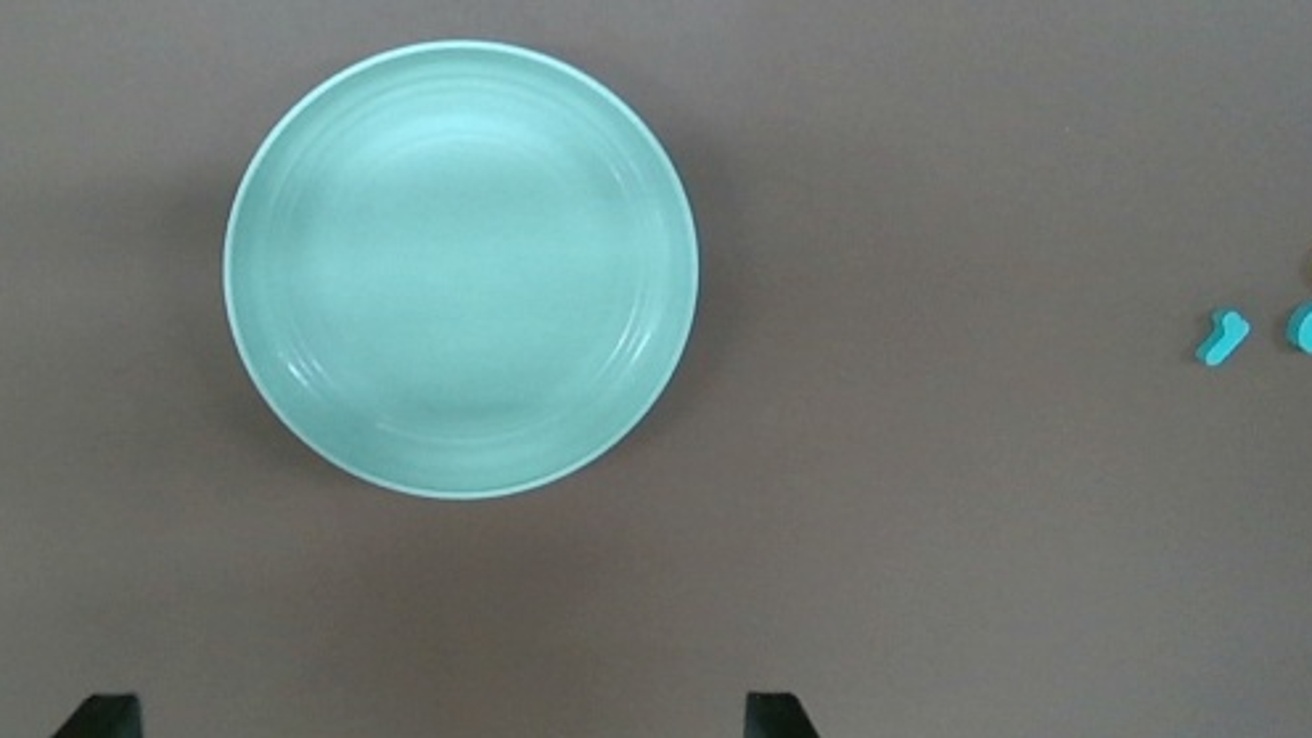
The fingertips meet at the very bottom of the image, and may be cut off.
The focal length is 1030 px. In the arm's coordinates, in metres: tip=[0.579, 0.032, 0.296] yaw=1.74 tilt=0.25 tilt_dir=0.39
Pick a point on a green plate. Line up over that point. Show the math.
Green plate: at (458, 265)
Going straight down, the gripper lands at: (446, 249)
Error right in the picture ≈ 0.005 m
Error up in the picture ≈ -0.007 m
Picture right, in the arm's axes = (cos(yaw), sin(yaw)) = (cos(1.74), sin(1.74)) = (-0.168, 0.986)
Picture up, in the arm's axes = (-sin(yaw), cos(yaw)) = (-0.986, -0.168)
Move = error right × picture right + error up × picture up = 0.005 × (-0.168, 0.986) + (-0.007) × (-0.986, -0.168) = (0.006, 0.006) m
Target = tip + move = (0.579, 0.032) + (0.006, 0.006) = (0.585, 0.038) m
Length of the move = √(0.006² + 0.006²) = 0.008 m
Lined up already (within 0.02 m)? 0.008 < 0.02, so yes
